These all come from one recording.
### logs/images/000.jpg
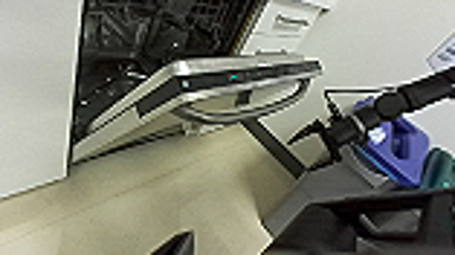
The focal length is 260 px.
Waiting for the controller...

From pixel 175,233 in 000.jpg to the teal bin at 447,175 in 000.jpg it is 997 mm.
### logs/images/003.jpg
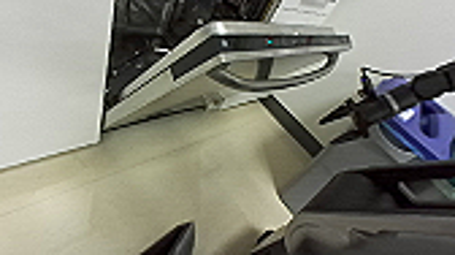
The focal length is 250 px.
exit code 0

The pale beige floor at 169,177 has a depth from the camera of 1065 mm.
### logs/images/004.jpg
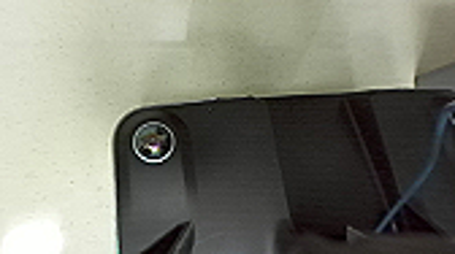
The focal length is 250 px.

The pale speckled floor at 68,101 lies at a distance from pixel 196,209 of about 451 mm.
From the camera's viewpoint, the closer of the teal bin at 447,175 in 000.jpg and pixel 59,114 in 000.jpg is pixel 59,114 in 000.jpg.
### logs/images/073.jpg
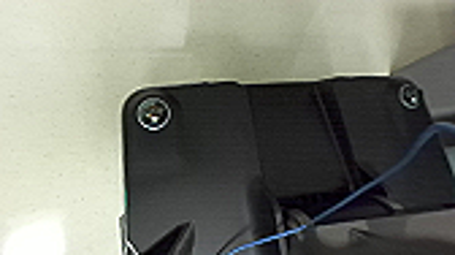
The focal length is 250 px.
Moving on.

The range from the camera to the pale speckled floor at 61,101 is 659 mm.
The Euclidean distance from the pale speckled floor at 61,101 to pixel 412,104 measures 855 mm.
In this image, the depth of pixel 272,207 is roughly 373 mm.
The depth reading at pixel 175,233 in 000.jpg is 1038 mm.
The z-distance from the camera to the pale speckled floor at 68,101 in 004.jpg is 576 mm.
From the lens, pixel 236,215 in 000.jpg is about 1255 mm away.
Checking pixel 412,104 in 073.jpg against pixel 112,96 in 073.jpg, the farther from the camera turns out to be pixel 112,96 in 073.jpg.
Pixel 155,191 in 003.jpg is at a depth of 999 mm.
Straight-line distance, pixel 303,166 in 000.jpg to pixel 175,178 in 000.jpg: 775 mm.
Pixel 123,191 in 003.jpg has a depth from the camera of 945 mm.
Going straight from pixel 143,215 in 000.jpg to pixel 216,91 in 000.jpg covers 767 mm.
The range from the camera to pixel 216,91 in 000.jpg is 495 mm.
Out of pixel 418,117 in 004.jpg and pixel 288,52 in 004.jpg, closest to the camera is pixel 418,117 in 004.jpg.
